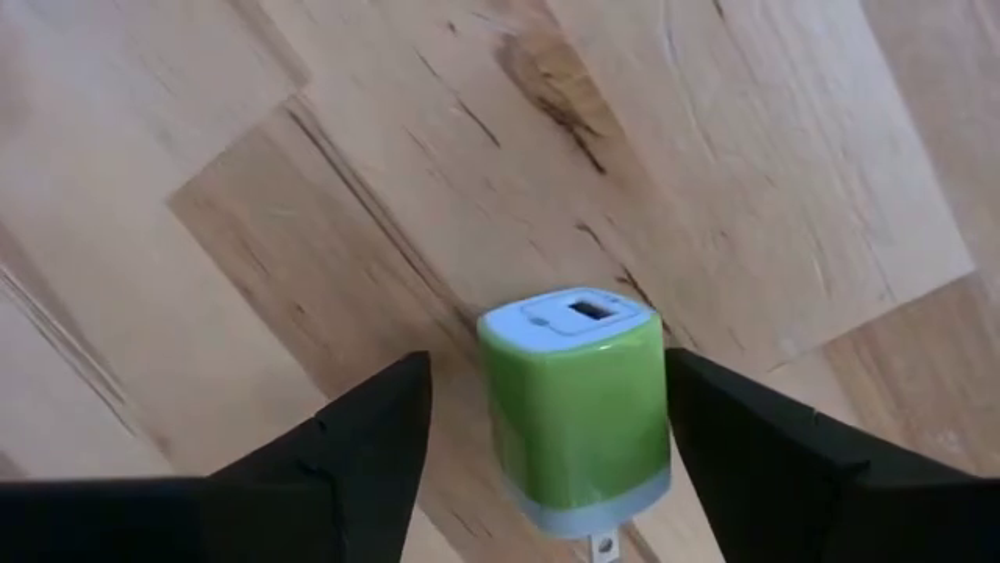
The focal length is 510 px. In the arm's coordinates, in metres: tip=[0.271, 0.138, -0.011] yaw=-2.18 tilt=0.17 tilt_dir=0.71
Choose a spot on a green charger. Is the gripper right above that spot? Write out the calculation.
Green charger: at (578, 410)
Spot straight below the gripper: (560, 371)
Error right in the image: about 0.005 m
Error up in the image: about 0.006 m, after correcting for the viewing angle (in raw pixels, the point is below the landing spot)
Image right, in the arm's axes = (cos(yaw), sin(yaw)) = (cos(-2.18), sin(-2.18)) = (-0.572, -0.820)
Image up, in the arm's axes = (-sin(yaw), cos(yaw)) = (0.820, -0.572)
Move = error right * image right + error up * image up = 0.005 * (-0.572, -0.820) + 0.006 * (0.820, -0.572) = (0.002, -0.008) m
New position = tip + move = (0.271, 0.138) + (0.002, -0.008) = (0.273, 0.130) m
Distance to move = sqrt(0.002^2 + (-0.008)^2) = 0.008 m
Lined up (within 0.02 m)? 0.008 < 0.02, so yes
